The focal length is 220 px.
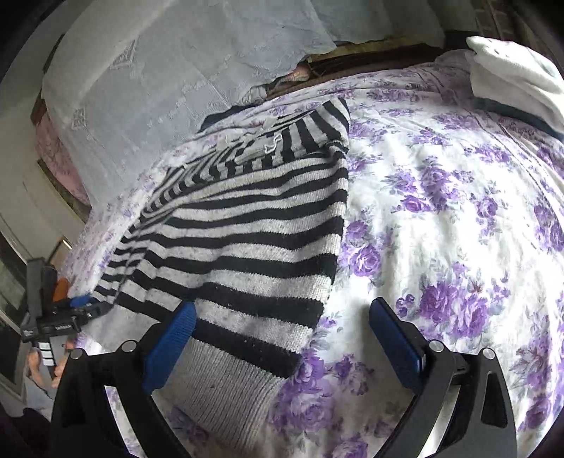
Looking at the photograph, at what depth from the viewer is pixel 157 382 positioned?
0.202ft

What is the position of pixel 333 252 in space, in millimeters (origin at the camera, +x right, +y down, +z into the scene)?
(29, 7, 126)

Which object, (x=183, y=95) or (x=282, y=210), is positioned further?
(x=183, y=95)

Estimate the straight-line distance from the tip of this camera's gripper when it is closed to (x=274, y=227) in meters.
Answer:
0.063

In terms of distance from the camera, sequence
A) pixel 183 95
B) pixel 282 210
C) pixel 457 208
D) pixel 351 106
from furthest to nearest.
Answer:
1. pixel 183 95
2. pixel 351 106
3. pixel 282 210
4. pixel 457 208

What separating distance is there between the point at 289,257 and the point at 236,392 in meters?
0.092

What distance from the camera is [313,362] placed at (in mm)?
99

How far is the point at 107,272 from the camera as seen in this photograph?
28.2 centimetres

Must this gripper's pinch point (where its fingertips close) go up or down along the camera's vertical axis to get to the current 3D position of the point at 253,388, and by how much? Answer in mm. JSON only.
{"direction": "down", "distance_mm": 40}

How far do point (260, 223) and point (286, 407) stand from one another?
139 mm

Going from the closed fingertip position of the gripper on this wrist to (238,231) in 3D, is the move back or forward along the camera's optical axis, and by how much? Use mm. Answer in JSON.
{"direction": "forward", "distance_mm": 59}

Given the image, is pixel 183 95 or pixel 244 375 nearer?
pixel 244 375

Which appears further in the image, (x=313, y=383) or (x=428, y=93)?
(x=428, y=93)

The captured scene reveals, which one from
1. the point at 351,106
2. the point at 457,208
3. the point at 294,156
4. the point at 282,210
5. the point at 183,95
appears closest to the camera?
the point at 457,208

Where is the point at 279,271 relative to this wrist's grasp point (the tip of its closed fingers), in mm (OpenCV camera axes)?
(-4, -16, 11)

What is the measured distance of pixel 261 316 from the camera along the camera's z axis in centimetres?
12.0

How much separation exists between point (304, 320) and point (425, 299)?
0.210ft

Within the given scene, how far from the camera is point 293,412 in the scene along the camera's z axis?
84mm

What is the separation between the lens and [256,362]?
0.102 m

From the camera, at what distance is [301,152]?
235 millimetres

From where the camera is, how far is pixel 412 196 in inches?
5.33

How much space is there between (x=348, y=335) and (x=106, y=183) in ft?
4.220

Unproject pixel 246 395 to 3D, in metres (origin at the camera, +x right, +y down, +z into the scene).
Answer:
(-0.019, 0.081, 0.091)

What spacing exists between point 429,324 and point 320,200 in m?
0.120

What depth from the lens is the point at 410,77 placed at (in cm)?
28.8

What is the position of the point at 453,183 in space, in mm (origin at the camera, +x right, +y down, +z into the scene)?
(130, -44, 125)

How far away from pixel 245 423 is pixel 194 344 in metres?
0.061
